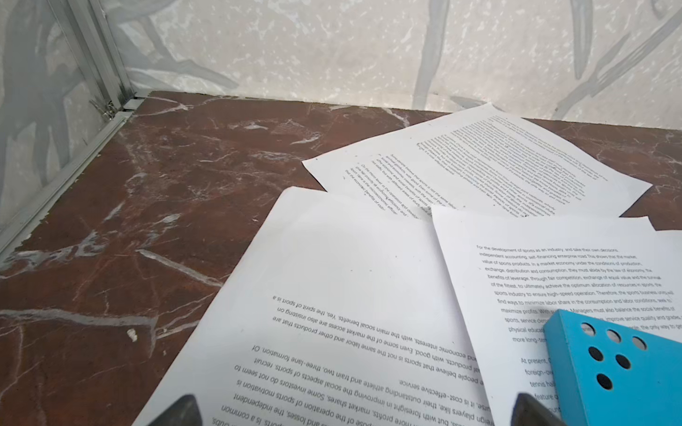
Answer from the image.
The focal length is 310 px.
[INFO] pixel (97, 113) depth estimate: 16 inches
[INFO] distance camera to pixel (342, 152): 13 inches
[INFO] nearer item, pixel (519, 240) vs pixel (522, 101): Pixel (519, 240)
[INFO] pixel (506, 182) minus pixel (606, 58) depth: -4 inches
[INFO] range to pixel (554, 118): 18 inches
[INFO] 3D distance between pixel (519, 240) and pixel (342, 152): 7 inches
